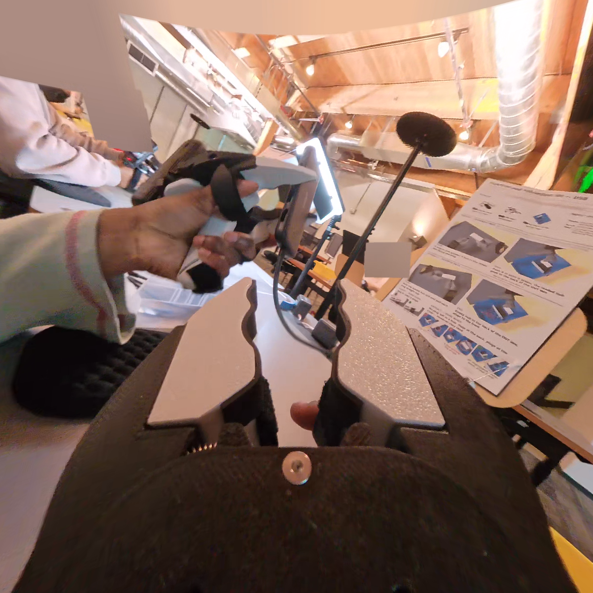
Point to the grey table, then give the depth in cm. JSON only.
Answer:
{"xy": [288, 378], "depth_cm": 45.8}

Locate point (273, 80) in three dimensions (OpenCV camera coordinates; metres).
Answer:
(-0.411, -3.902, 4.500)

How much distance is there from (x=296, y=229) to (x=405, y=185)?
5671 millimetres

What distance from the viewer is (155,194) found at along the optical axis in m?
0.24

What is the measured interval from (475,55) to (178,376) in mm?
4064

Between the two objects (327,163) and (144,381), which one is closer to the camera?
(144,381)

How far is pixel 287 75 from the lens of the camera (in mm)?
3961

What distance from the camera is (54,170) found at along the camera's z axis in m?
0.65

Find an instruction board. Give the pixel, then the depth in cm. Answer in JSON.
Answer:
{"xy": [500, 288], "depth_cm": 50.2}

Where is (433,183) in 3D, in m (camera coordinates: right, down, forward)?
(2.608, -2.150, 4.726)

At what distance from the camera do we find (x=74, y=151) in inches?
27.66

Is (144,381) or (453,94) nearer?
(144,381)

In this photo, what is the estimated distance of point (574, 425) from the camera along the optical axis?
3.51 meters

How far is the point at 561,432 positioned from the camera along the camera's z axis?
1214 mm

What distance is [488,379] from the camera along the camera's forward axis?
1.481ft

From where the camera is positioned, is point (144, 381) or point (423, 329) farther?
point (423, 329)

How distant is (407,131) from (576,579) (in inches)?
79.90

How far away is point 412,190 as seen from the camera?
4944 millimetres

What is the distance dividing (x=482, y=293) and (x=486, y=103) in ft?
11.29
